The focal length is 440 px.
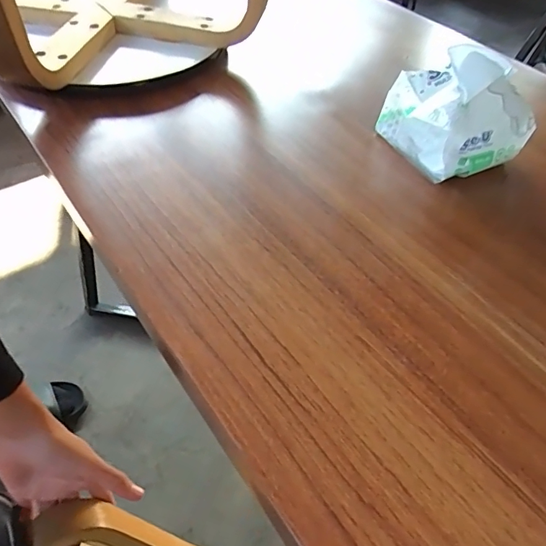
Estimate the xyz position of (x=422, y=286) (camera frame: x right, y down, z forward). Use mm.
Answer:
(110, 10, 323)

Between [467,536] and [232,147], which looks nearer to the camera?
[467,536]

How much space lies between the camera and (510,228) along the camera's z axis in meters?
0.369

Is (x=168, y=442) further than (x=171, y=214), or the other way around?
(x=168, y=442)

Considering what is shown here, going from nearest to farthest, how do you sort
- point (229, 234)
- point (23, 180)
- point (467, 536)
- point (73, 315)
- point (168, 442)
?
point (467, 536), point (229, 234), point (168, 442), point (73, 315), point (23, 180)

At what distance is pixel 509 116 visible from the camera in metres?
0.389

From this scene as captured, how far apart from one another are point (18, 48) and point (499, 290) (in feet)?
1.421

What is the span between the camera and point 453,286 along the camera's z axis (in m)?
0.324

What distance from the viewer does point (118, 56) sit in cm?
52.8

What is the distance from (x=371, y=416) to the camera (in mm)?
256

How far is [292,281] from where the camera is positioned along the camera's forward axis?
319mm

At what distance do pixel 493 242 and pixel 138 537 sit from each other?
18.35 inches

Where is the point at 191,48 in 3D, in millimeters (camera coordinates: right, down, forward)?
(-96, -265, 518)

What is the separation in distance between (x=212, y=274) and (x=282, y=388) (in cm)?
10.0

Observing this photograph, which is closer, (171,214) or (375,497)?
(375,497)

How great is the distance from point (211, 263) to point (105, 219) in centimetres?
9.6

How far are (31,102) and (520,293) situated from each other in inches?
19.42

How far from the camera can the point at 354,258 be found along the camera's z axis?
0.337 meters

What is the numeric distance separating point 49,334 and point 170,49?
87.6cm

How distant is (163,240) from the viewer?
1.111 ft

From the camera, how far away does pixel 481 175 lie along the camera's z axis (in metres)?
0.410

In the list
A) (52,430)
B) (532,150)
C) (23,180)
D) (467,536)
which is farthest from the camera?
(23,180)

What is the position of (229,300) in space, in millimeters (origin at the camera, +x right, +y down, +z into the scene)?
(-30, 19, 303)
